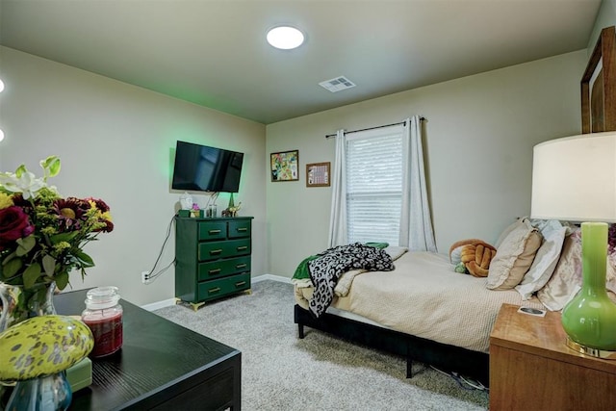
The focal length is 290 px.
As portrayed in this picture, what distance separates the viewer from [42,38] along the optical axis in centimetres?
224

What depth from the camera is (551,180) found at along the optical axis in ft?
3.57

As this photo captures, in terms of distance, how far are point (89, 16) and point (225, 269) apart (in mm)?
2576

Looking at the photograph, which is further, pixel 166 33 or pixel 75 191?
pixel 75 191

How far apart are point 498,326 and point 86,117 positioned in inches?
142

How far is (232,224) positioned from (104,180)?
54.2 inches

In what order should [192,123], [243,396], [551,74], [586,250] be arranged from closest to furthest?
[586,250]
[243,396]
[551,74]
[192,123]

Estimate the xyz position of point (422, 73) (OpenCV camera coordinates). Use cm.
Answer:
(112, -130, 286)

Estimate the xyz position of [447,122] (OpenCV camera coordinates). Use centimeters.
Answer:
(147, -88, 308)

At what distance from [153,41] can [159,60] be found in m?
0.31

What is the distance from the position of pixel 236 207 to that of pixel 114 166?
59.8 inches

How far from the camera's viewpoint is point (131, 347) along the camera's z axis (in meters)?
0.99

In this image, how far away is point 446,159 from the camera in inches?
121

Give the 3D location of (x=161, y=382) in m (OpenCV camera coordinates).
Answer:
(-0.40, 0.48, 0.80)

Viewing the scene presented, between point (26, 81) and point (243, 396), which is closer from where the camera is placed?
point (243, 396)

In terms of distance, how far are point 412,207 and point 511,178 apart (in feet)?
3.06

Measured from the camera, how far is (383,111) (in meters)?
3.48

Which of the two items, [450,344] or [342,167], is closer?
[450,344]

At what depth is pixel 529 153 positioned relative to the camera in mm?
2648

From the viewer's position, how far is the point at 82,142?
276cm

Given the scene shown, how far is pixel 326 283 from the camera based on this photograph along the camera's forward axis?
7.13ft

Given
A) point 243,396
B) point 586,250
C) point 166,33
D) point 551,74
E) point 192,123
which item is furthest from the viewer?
point 192,123

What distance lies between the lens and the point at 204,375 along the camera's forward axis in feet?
2.80
